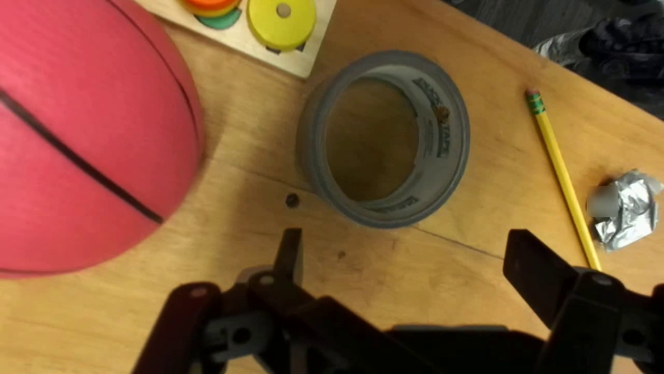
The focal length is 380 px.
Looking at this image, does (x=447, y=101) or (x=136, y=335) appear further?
(x=136, y=335)

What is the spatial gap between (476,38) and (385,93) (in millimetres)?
74

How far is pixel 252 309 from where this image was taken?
11.1 centimetres

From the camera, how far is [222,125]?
0.732ft

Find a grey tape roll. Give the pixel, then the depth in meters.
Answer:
(316,130), 0.188 meters

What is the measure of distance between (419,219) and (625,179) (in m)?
0.19

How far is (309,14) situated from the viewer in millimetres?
204

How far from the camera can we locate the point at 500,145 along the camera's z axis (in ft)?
0.88

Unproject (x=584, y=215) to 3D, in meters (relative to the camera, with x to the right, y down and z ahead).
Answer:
(0.194, 0.021, 0.294)

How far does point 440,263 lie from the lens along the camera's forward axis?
0.888 ft

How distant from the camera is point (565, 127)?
0.28 meters

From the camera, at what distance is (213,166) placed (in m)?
0.23

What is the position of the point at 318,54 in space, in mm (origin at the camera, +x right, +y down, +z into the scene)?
(-10, -81, 230)

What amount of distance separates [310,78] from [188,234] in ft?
0.39

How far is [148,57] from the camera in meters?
0.16

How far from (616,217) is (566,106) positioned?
9.1 centimetres

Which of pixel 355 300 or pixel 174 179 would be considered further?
pixel 355 300

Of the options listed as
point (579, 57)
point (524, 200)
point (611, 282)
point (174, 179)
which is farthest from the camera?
point (579, 57)
